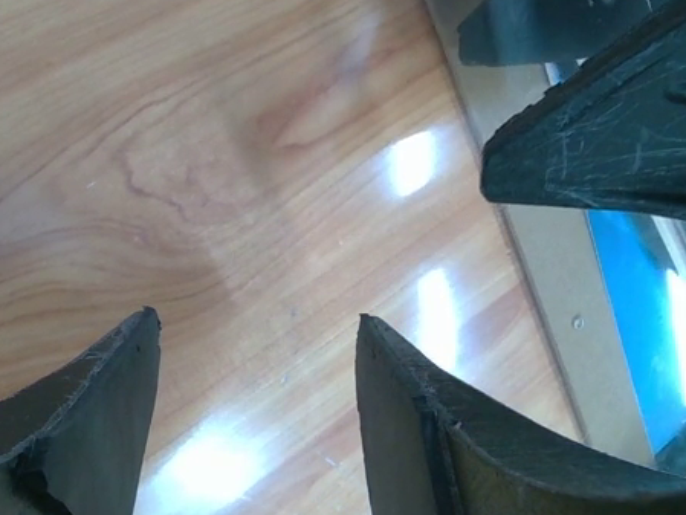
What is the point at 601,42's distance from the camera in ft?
0.610

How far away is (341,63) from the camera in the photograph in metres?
0.193

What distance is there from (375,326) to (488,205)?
0.105 metres

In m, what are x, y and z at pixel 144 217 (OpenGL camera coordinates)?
(-0.053, 0.010, -0.169)

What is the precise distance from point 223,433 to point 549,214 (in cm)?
13.3

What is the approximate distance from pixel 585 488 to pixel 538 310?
187mm

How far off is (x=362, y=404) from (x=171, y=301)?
0.065m

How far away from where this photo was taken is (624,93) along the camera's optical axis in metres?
0.118

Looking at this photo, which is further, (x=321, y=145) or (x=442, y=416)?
(x=321, y=145)

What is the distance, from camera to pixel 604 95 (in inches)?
4.68

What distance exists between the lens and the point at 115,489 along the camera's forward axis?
0.340 ft

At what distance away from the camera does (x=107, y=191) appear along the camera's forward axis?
16.3 cm

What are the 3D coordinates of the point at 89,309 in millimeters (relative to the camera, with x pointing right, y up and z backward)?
(-66, -14, -165)

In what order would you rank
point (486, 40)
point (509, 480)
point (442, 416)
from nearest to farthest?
1. point (509, 480)
2. point (442, 416)
3. point (486, 40)

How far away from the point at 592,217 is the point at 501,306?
46 millimetres

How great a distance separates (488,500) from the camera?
0.068 metres

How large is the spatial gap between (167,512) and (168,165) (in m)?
0.098

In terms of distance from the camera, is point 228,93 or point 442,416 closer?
point 442,416

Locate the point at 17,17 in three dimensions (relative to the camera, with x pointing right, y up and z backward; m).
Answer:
(-0.077, 0.057, -0.147)

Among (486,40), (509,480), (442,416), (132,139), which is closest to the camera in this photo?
(509,480)

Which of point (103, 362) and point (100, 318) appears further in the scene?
point (100, 318)

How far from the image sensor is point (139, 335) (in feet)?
0.407

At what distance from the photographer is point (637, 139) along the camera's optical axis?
0.123m
